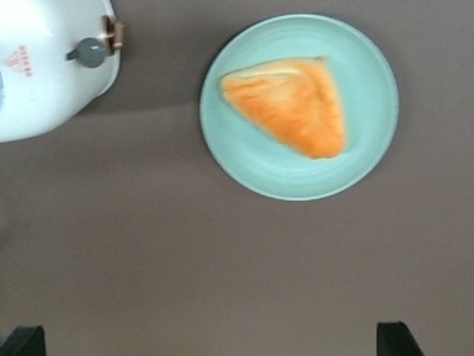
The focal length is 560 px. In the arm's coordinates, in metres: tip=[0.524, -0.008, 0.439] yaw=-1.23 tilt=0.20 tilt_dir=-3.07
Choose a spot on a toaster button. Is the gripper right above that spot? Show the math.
Toaster button: pixel (87, 51)
Spot straight below the gripper: (265, 43)
Offset right in the image: about -0.135 m
Offset up in the image: about 0.020 m
Image right, in the arm's axes = (cos(yaw), sin(yaw)) = (cos(-1.23), sin(-1.23)) = (0.334, -0.942)
Image up, in the arm's axes = (-sin(yaw), cos(yaw)) = (0.942, 0.334)
Move = offset right * image right + offset up * image up = -0.135 * (0.334, -0.942) + 0.020 * (0.942, 0.334) = (-0.026, 0.134) m
New position = tip + move = (0.524, -0.008) + (-0.026, 0.134) = (0.498, 0.126) m
Distance to move = sqrt((-0.026)^2 + 0.134^2) = 0.136 m
Lined up (within 0.02 m)? 0.136 >= 0.02, so no
